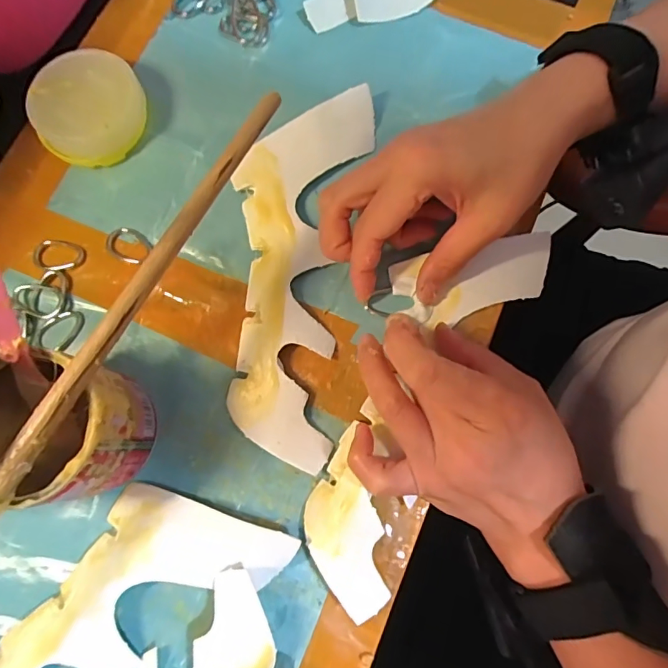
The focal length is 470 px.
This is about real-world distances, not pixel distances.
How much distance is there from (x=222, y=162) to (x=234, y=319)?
0.299ft

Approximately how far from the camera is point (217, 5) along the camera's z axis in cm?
32.1

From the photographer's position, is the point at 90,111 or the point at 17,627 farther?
the point at 90,111

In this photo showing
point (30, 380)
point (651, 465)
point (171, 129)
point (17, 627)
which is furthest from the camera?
point (171, 129)

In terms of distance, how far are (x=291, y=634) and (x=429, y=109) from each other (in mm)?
318

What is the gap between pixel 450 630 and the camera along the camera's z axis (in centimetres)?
46.0

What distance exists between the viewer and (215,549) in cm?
22.7

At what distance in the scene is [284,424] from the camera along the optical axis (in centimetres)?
25.1

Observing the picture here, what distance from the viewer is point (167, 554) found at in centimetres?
22.5

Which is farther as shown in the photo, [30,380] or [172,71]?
[172,71]

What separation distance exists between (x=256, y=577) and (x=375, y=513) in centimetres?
6.8

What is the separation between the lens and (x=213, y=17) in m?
0.319

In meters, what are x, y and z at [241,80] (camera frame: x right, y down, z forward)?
(-0.061, -0.168, 0.310)

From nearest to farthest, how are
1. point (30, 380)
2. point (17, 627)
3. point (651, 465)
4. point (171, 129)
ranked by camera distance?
1. point (30, 380)
2. point (17, 627)
3. point (651, 465)
4. point (171, 129)

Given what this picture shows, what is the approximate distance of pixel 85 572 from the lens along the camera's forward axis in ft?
0.754

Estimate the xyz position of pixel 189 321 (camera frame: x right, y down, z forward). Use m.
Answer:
(-0.083, -0.007, 0.269)

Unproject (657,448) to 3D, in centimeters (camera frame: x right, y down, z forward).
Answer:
(17.5, 6.2, 25.3)

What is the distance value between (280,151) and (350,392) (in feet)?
0.500

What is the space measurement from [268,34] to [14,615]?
37.0 cm

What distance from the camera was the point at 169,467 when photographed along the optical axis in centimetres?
25.1

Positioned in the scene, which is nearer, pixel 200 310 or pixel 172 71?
pixel 200 310

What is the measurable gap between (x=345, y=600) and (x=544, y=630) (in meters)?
0.100

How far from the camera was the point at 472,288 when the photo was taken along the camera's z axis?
271mm
